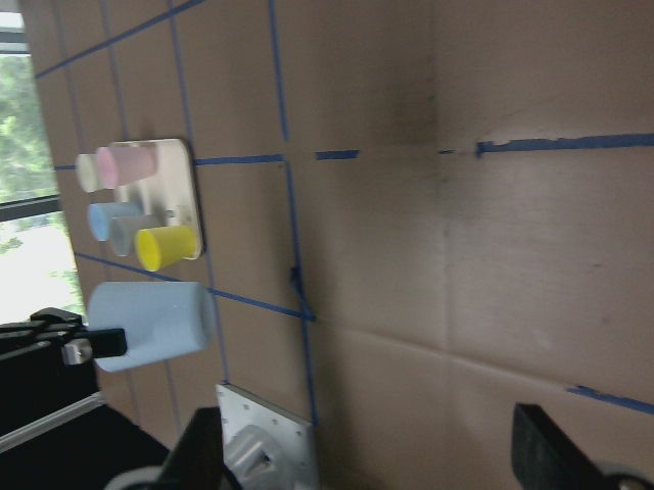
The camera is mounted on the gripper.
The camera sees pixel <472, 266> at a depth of 20 inches.
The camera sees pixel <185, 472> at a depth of 4 inches.
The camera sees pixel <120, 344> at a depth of 14 inches.
